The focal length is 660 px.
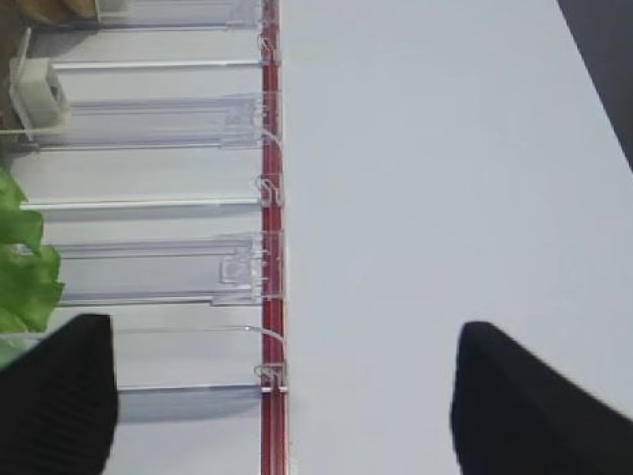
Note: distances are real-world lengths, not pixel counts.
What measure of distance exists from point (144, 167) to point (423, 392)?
197 millimetres

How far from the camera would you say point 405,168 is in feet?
1.24

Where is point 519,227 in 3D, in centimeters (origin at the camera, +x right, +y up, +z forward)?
(10.8, 0.6, 35.6)

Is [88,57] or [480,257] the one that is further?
[88,57]

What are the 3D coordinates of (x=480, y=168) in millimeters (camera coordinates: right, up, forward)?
(93, 39, 380)

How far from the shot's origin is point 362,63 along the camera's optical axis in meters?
0.43

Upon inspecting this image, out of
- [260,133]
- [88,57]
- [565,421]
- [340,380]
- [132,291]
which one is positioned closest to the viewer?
[565,421]

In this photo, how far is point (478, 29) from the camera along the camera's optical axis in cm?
45.1

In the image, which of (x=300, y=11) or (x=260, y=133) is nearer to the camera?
(x=260, y=133)

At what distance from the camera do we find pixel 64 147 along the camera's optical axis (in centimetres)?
38.3

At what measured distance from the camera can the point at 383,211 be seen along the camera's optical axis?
36.1 centimetres

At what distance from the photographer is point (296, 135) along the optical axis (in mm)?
392

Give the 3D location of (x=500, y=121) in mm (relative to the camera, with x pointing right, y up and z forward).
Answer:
(110, 70, 401)

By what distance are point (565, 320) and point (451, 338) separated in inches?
2.23

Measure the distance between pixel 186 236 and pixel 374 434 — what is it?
139mm

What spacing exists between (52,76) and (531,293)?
0.931 ft

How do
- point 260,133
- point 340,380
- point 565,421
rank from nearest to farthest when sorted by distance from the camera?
1. point 565,421
2. point 340,380
3. point 260,133

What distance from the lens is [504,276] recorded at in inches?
13.34

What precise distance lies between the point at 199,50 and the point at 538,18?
9.19 inches

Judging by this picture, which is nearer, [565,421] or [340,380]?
[565,421]

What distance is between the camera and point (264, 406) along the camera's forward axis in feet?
0.97

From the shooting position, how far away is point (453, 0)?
0.47 m

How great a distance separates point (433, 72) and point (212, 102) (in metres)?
0.14
